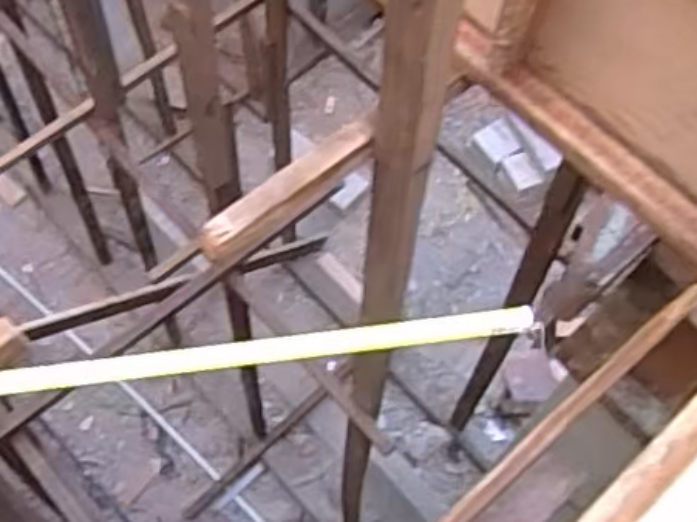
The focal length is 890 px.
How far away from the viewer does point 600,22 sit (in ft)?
3.400

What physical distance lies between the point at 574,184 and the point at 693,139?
1.122 m

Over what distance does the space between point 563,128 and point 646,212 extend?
145mm

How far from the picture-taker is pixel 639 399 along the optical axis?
5.082ft

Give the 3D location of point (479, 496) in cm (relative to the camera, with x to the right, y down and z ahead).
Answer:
(14.7, 26.3, 101.2)

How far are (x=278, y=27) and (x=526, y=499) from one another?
1.893 metres

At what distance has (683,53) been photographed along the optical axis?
0.966m

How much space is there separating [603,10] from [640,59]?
7.3 cm

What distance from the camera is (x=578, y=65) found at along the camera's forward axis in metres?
1.113

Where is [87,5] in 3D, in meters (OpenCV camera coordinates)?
(-0.617, -0.605, 2.080)

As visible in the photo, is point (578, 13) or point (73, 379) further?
point (578, 13)

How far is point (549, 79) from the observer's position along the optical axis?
1157 millimetres

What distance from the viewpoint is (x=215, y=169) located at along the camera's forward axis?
1806mm

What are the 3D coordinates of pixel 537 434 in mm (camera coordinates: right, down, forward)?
(219, 202, 1053)

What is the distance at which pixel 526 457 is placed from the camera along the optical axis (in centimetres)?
103.7

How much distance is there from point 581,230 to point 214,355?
1.824 metres

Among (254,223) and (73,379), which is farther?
(254,223)

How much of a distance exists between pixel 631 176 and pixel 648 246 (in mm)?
134

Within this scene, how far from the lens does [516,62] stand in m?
1.166

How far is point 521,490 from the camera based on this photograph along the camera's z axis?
1006 millimetres
